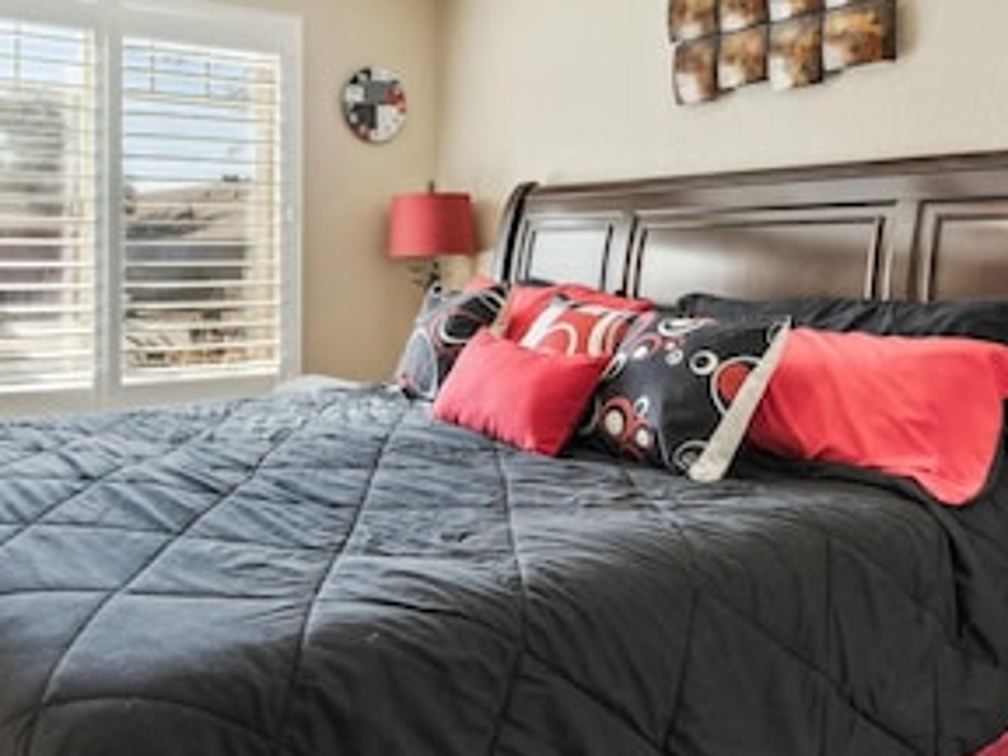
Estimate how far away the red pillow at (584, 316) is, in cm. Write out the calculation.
Edge pixels: (506, 302), (648, 313)
True size ≈ 37.6 cm
Size in the image = √((648 - 506)² + (313 - 302)²) = 142 px
Focal length ≈ 1010 px
Depth = focal length × true size / size in the image = 1010 × 37.6 / 142 = 267.4 cm
